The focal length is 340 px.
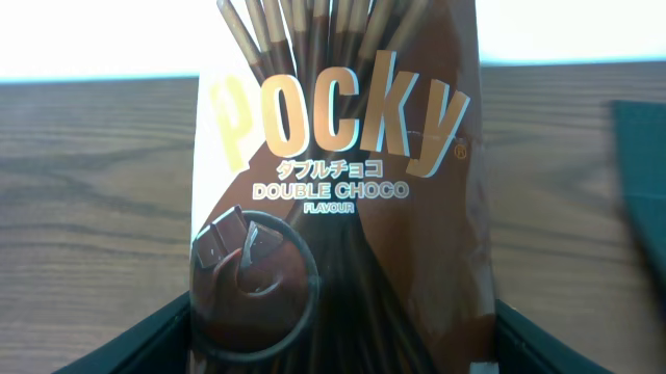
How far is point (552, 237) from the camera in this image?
0.230 m

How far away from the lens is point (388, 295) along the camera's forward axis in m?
0.066

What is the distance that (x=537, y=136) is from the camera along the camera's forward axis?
256 mm

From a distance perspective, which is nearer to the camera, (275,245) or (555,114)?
(275,245)

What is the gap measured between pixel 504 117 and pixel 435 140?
0.226 metres

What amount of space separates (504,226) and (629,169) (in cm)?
10.2

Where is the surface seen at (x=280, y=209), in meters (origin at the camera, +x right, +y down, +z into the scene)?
(-0.012, 0.005, 0.071)

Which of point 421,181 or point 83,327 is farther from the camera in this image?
point 83,327

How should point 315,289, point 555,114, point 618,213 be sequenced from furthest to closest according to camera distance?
point 555,114 → point 618,213 → point 315,289

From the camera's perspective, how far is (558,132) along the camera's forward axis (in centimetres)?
25.5

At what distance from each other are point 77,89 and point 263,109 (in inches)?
13.13

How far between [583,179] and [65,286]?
0.388m

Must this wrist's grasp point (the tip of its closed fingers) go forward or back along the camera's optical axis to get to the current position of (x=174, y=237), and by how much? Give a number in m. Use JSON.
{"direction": "forward", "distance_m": 0.159}

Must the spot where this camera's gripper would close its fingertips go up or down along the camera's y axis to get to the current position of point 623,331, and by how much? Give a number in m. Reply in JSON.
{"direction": "down", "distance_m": 0.056}

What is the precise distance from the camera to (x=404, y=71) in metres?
0.075

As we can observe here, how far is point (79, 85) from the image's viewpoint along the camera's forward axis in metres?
0.313

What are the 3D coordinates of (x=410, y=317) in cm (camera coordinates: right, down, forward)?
(1.5, 2.5, 6.5)

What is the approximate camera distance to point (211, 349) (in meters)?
0.069

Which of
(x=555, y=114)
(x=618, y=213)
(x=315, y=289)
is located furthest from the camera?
(x=555, y=114)

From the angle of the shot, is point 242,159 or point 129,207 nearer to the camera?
point 242,159

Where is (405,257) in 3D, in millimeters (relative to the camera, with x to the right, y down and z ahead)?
(14, 14, 68)

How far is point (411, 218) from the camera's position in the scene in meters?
0.069

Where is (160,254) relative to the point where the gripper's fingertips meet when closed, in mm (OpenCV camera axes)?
(-129, 16, 155)

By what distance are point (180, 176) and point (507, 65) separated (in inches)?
11.15

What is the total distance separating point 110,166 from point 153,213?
62mm

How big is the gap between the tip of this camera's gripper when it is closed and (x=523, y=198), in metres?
0.201

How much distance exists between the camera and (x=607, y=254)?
22.4 cm
